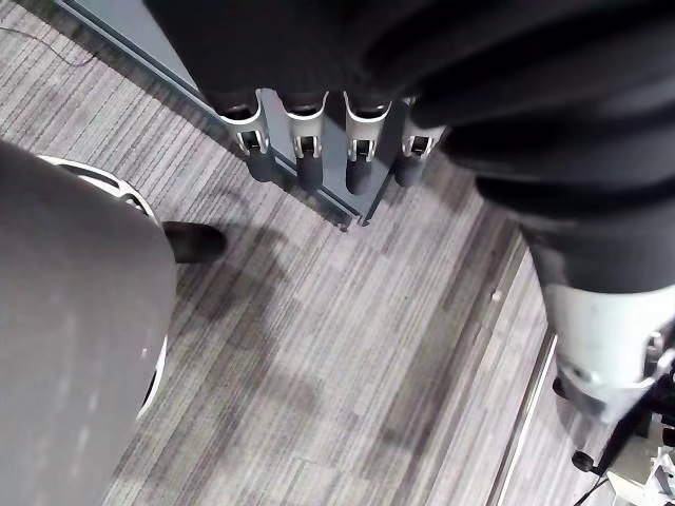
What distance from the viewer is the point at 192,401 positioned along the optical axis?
55.1 centimetres

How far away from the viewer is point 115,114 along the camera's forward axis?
502 millimetres

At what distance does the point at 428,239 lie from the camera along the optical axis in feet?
2.49

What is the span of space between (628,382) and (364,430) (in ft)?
2.17

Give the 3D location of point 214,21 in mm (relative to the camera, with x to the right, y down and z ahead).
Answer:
(-27, -48, 64)

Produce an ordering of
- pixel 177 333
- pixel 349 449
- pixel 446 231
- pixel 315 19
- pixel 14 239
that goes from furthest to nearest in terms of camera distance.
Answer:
pixel 446 231, pixel 349 449, pixel 177 333, pixel 14 239, pixel 315 19

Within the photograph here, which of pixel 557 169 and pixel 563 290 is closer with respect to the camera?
pixel 557 169

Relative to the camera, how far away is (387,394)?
712mm

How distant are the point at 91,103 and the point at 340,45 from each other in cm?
60.6

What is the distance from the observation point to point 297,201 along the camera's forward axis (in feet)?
2.06

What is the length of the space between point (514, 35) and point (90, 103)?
0.64 metres

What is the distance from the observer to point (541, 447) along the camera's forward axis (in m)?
0.95

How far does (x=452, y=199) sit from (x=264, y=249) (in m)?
0.47

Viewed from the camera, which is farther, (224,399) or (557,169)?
(224,399)

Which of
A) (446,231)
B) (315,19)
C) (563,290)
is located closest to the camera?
(315,19)

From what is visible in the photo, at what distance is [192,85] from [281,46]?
1.547 feet

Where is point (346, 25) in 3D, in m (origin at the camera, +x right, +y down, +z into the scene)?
(0.000, -0.045, 0.061)

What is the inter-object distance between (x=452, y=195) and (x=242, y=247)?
20.26 inches

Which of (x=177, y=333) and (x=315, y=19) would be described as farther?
(x=177, y=333)

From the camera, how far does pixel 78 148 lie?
1.584 feet

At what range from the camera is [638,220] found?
0.239 feet

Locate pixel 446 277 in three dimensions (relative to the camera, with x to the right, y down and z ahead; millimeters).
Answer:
(240, 38, 783)

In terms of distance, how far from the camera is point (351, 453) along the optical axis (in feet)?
2.21
